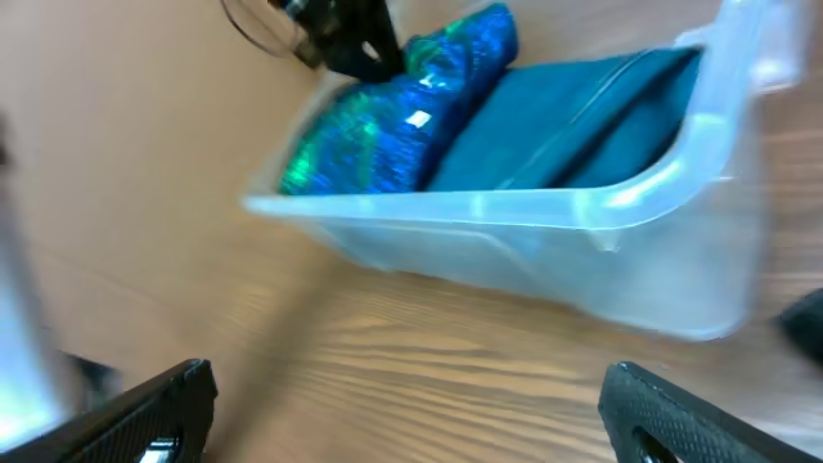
<question>alignment move for the container at (516, 211)?
a) left 3.8 cm, up 1.6 cm
b) right 3.8 cm, up 1.6 cm</question>
<answer>b</answer>
<question>How far forward is the container at (516, 211), measured from the fingertips along where the gripper points?
a) 12.2 cm
b) 1.8 cm
c) 6.4 cm
d) 3.4 cm</question>
<answer>c</answer>
